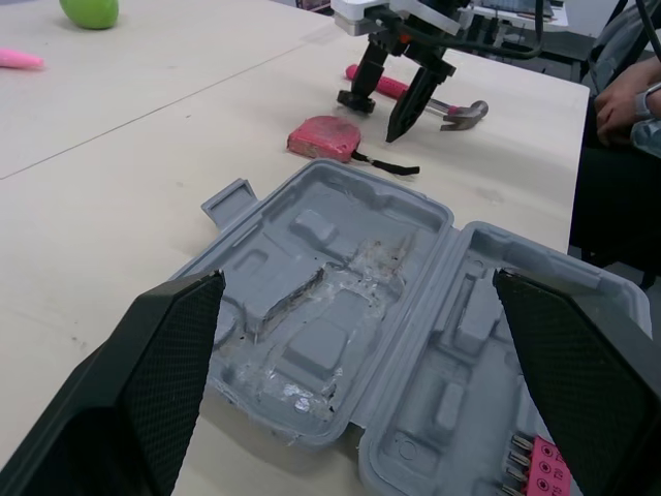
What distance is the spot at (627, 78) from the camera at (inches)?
Looks like 35.7 inches.

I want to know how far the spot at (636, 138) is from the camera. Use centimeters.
Around 82.8 centimeters.

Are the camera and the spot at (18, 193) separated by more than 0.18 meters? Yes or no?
yes

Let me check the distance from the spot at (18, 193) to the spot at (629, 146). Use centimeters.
Looks like 108.9 centimeters.

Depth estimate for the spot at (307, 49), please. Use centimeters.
About 58.4 centimeters from the camera.

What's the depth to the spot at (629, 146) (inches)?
34.6 inches or so.

